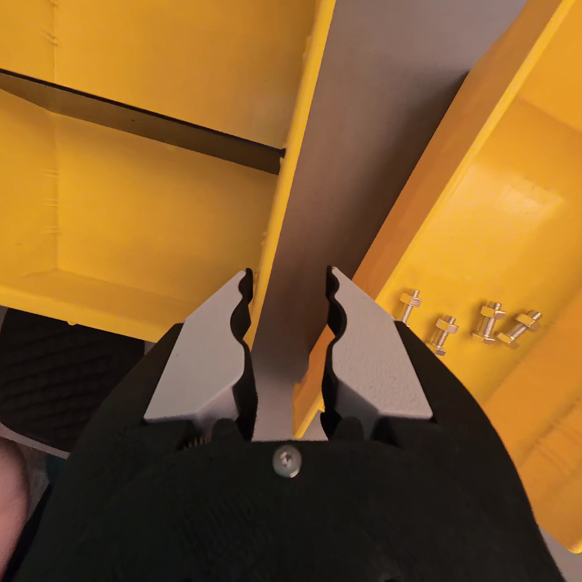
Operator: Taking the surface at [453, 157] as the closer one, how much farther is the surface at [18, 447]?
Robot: around 8.0 inches
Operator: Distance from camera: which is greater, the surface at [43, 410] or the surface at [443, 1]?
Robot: the surface at [43, 410]
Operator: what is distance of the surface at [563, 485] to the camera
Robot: around 7.1 inches
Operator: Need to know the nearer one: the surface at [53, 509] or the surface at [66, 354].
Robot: the surface at [53, 509]
